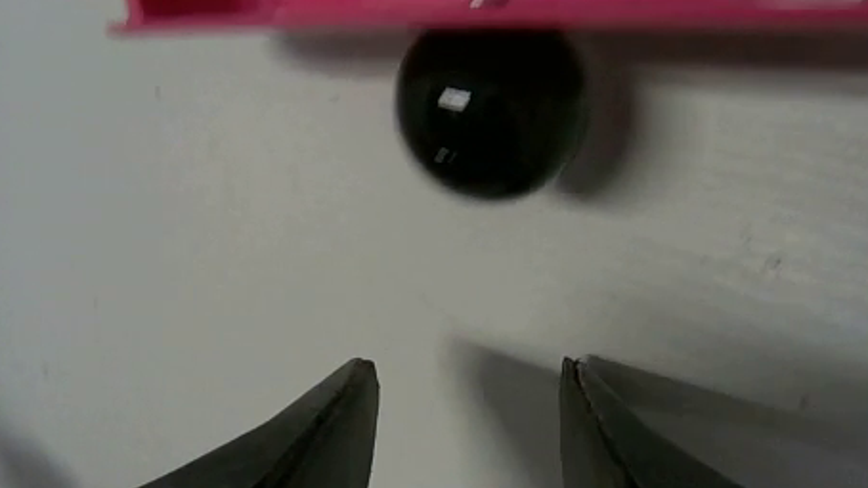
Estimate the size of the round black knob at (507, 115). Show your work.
True size ≈ 2.9 cm
Edge pixels: (396, 115), (584, 115)
Apparent size = 584 - 396 = 188 px
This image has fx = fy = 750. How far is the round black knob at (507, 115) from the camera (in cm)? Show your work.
Depth = focal length × true size / apparent size = 750 × 2.9 / 188 = 11.6 cm
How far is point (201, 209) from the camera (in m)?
0.22
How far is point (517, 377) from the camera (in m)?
0.16
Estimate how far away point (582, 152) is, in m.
0.14
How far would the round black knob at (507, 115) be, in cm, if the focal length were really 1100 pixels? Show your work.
Depth = focal length × true size / apparent size = 1100 × 2.9 / 188 = 17.0 cm
